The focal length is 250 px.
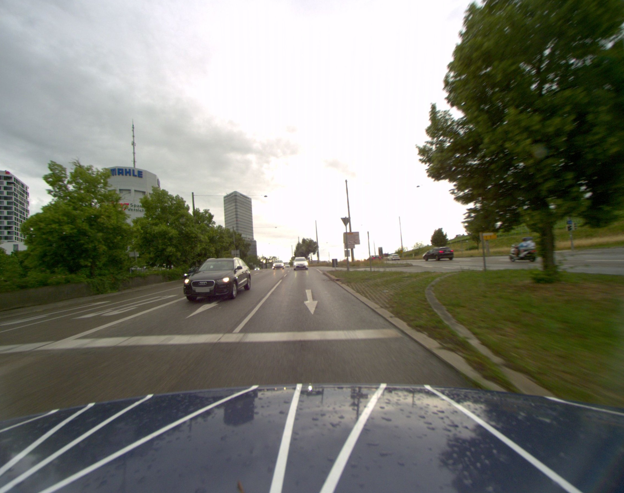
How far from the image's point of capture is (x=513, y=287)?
795cm

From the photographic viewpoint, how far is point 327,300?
8.71 m

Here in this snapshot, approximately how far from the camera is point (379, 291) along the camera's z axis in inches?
393

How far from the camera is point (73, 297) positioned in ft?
39.9

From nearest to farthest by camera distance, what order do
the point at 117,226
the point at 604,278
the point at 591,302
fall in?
the point at 591,302
the point at 604,278
the point at 117,226

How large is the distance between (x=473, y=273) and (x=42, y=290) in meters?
20.3

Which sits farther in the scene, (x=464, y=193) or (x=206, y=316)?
(x=464, y=193)

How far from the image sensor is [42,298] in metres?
10.7

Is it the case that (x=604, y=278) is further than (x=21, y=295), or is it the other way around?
(x=21, y=295)

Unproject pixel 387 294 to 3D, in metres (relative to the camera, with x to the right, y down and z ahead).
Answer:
(2.74, 1.79, 9.26)

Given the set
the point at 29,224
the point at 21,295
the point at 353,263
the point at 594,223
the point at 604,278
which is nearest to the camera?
the point at 594,223

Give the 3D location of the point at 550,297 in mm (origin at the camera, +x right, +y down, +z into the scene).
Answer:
(6039, 1319, 6605)

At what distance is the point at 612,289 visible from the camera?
690 centimetres

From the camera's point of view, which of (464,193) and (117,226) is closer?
(464,193)

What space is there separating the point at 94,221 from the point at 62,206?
1686mm

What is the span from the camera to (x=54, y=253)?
1333 cm

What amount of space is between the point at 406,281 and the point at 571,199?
6422mm

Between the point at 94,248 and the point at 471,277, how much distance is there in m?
19.5

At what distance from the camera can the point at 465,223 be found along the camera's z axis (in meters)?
9.48

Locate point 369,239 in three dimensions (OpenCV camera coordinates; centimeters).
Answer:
(395, -47, 1773)

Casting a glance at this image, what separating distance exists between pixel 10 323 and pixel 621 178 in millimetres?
18590

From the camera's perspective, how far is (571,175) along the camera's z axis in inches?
261

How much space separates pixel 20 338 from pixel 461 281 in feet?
45.3
